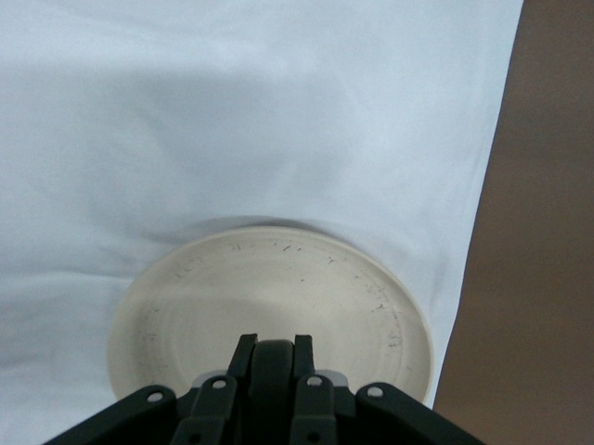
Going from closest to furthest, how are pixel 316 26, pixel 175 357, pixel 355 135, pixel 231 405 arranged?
pixel 231 405 → pixel 316 26 → pixel 355 135 → pixel 175 357

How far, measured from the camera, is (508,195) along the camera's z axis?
0.237m

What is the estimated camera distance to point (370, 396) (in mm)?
107

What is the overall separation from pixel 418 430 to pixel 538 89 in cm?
21.4

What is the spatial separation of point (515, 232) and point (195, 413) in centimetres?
23.5

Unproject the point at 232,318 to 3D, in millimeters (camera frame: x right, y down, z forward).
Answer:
(-49, 69, 263)

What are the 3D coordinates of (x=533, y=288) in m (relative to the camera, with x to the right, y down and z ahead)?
(0.171, 0.048, 0.261)

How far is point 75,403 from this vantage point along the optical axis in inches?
11.68

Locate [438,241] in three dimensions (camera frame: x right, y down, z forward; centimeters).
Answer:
(9.5, 1.2, 24.4)

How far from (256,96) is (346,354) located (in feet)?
0.637

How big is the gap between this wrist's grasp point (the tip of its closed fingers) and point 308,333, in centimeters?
10.7

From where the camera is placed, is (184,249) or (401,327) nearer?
(184,249)

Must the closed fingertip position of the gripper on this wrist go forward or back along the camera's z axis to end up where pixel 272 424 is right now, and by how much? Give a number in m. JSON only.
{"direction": "back", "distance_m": 0.048}

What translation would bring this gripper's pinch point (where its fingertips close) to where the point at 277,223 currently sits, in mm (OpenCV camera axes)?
(-4, -60, 76)

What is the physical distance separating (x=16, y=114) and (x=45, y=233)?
0.078 meters

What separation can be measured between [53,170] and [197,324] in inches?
5.56

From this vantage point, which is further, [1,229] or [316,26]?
[1,229]

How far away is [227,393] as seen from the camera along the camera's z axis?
11.2 cm

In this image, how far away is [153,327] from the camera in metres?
0.260

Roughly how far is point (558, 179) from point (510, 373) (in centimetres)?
15.9

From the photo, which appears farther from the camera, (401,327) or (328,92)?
(401,327)

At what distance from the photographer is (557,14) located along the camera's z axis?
0.658 ft

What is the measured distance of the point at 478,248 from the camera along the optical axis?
25.0 centimetres

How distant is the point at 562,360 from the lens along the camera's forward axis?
0.282 m

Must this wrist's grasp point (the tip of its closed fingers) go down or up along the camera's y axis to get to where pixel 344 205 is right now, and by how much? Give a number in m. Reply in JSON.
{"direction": "up", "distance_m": 0.072}

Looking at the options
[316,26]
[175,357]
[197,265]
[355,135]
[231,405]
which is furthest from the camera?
[175,357]

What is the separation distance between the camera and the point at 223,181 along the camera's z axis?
0.231 meters
